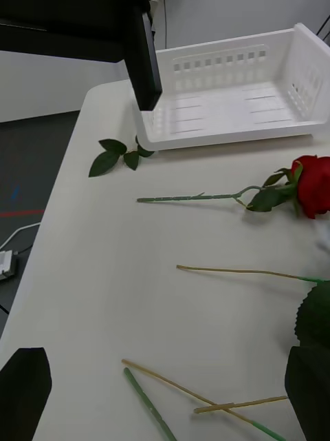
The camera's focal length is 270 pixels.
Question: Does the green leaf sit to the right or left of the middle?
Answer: Left.

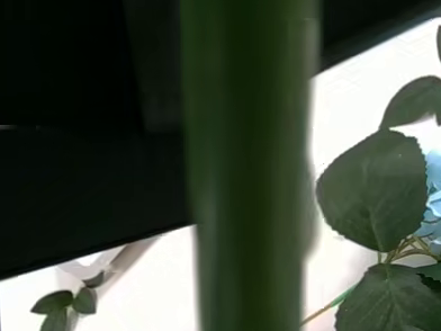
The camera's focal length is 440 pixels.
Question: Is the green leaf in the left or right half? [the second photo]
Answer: Right.

